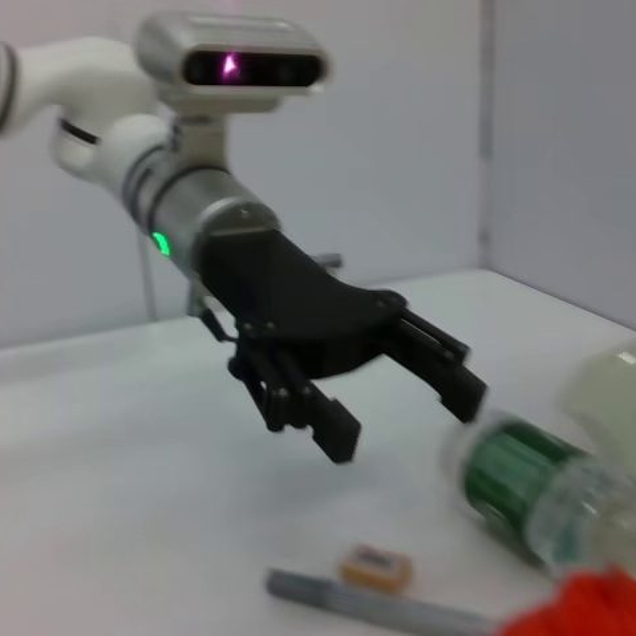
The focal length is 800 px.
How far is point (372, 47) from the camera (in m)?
0.881
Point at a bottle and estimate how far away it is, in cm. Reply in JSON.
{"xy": [551, 499], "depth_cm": 40.7}
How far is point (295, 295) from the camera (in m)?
0.392
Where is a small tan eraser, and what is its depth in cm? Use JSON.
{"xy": [373, 568], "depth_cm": 42.3}
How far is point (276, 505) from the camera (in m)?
0.516
